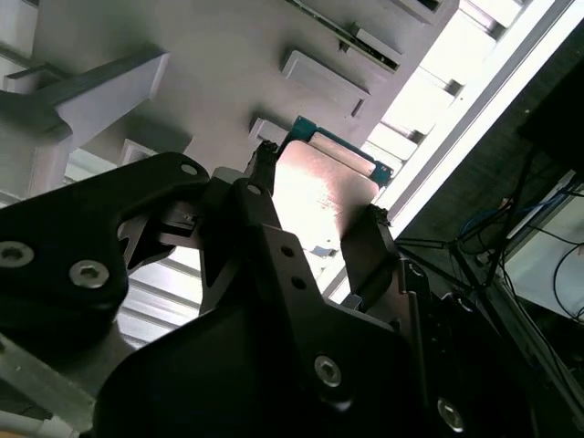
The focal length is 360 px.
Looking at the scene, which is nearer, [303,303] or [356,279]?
[303,303]

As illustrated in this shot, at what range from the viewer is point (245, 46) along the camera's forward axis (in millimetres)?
224

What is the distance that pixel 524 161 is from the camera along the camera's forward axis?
1159 mm

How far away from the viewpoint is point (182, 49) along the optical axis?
0.225 metres

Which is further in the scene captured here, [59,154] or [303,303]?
[59,154]

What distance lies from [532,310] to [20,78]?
1.735 metres

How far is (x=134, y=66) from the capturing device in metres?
0.188

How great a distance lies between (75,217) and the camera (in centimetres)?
7.2

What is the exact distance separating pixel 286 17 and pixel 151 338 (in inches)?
13.04

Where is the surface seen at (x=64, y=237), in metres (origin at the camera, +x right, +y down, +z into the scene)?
(-0.042, 0.004, 0.067)

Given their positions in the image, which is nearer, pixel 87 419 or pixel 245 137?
pixel 87 419

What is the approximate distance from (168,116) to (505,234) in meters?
1.082

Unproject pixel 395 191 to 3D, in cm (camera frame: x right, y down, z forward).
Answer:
(8.3, -2.1, 28.6)

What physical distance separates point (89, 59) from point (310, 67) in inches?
5.56

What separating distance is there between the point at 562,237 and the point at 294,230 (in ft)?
4.387

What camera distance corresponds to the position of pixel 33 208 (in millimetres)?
70

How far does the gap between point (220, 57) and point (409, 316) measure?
200 millimetres

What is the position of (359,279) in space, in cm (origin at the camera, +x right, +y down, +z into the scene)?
(2.5, 2.3, 13.4)

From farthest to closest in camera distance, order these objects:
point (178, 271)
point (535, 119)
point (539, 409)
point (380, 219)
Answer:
point (535, 119) > point (178, 271) > point (380, 219) > point (539, 409)

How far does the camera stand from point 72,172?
280 mm

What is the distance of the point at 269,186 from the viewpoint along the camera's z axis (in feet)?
0.390

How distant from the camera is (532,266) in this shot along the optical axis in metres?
1.228

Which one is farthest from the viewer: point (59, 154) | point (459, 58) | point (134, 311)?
point (134, 311)
